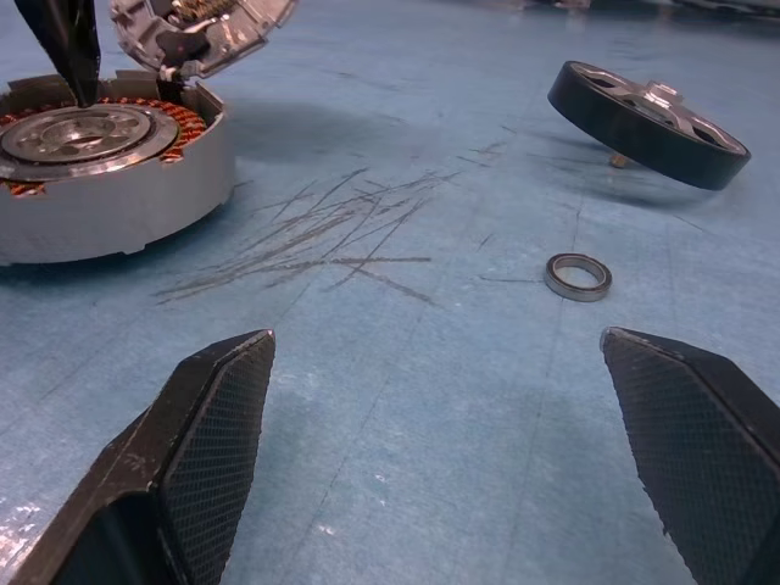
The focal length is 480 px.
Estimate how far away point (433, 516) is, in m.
0.099
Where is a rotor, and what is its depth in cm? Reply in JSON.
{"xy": [646, 122], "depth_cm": 17.7}
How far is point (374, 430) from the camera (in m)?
0.113
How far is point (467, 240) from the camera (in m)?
0.173
